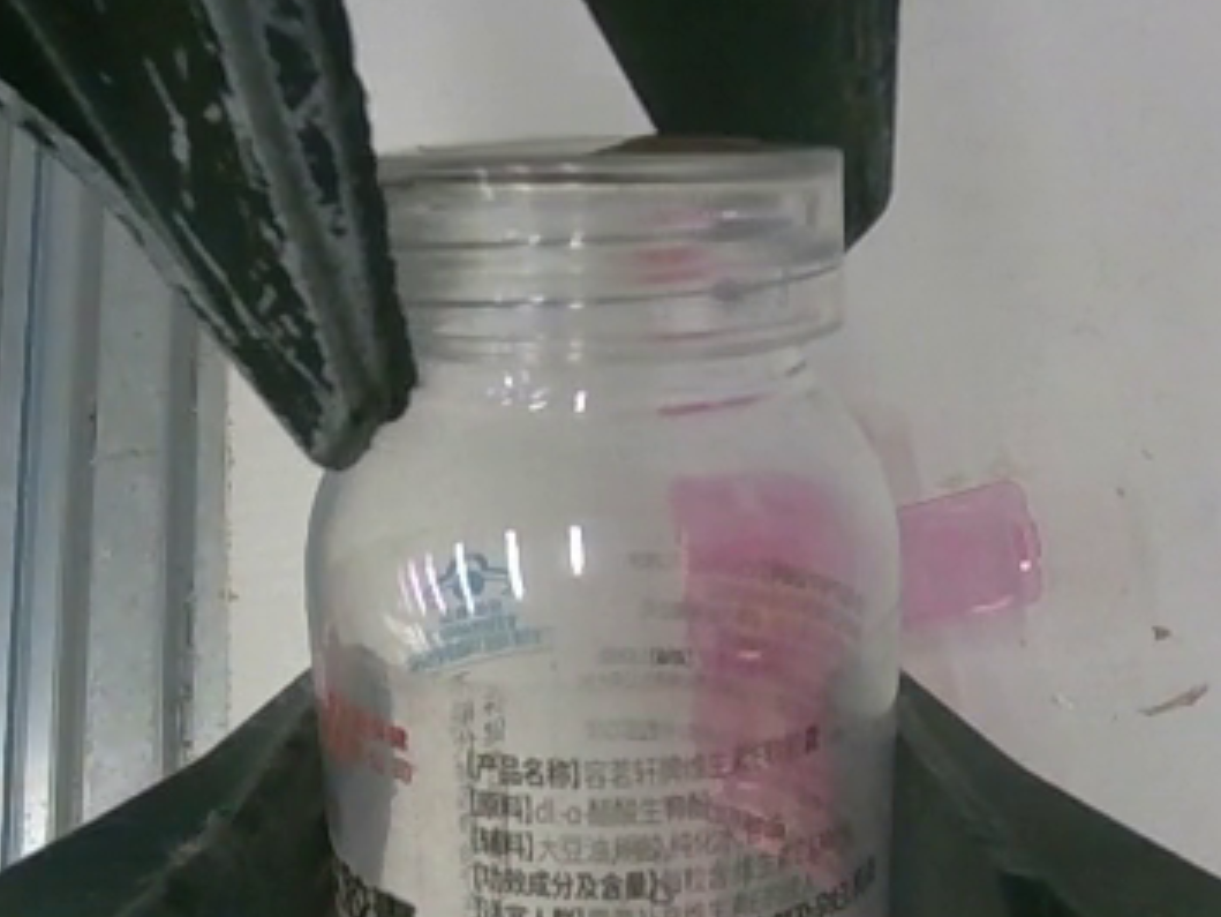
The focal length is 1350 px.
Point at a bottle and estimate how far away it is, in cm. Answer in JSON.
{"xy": [607, 569], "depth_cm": 9.5}
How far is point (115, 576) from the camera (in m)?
0.36
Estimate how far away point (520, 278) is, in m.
0.09
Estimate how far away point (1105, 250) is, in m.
0.34
